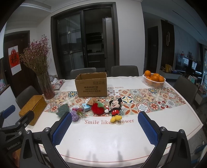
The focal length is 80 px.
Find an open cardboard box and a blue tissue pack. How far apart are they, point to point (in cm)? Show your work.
Open cardboard box: pixel (91, 84), depth ≈ 56.0 cm
Blue tissue pack: pixel (86, 107), depth ≈ 47.3 cm
Difference across the image ≈ 14.3 cm
Depth difference = 56.0 - 47.3 = 8.7 cm
Straight-line distance = sqrt(difference across the image^2 + depth difference^2) = sqrt(14.3^2 + 8.7^2) = 16.7 cm
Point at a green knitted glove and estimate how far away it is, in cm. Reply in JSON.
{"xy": [63, 110], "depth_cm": 44.3}
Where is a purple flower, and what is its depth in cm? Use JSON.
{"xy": [74, 115], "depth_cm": 40.1}
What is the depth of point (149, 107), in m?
0.470
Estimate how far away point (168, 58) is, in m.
2.087
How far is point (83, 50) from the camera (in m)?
1.594
